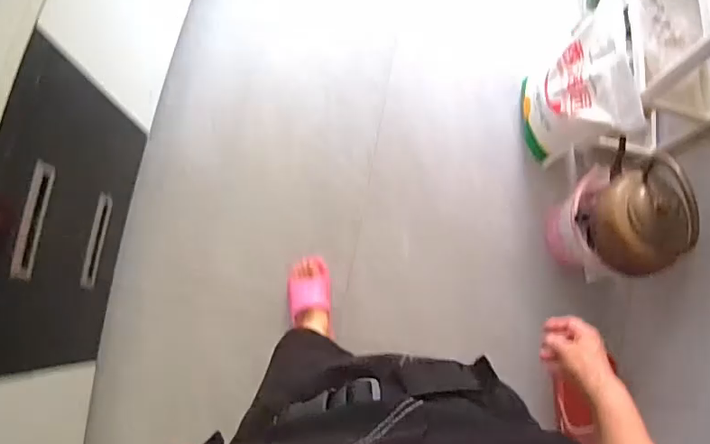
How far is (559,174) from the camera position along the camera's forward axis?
1490 mm

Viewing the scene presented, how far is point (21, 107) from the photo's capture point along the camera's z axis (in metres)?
0.89

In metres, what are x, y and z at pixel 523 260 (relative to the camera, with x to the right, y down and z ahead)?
(0.463, 0.101, 1.472)

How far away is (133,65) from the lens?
1.30 meters

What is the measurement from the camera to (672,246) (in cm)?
102.4

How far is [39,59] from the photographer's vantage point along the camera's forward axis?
0.85 m

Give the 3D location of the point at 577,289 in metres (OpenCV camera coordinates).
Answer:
(0.630, 0.184, 1.469)

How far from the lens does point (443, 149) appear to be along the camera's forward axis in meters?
1.49

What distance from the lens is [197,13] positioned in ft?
4.85

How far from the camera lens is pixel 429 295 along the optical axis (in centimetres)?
145.0

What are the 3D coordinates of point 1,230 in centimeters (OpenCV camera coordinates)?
(-77.6, 1.3, 104.6)

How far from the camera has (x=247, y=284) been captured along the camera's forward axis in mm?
1364
